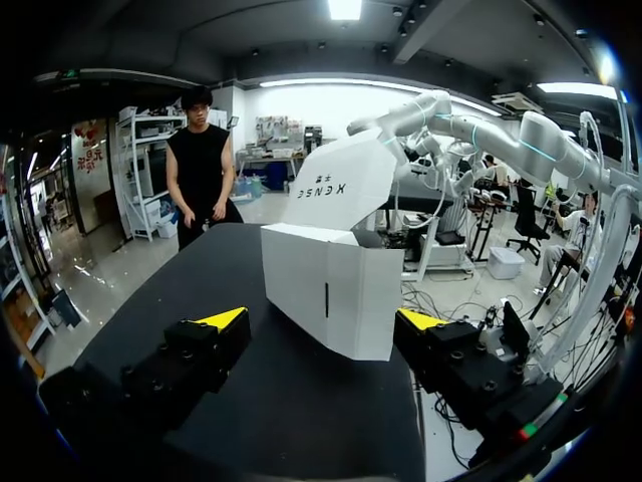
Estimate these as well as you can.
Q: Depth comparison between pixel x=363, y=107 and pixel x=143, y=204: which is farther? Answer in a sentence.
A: Pixel x=363, y=107, it's more distant.
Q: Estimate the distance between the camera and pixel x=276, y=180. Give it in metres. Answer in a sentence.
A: It's roughly 4.41m from the lens.
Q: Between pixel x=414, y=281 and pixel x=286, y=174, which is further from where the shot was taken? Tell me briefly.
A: Pixel x=286, y=174, by depth.
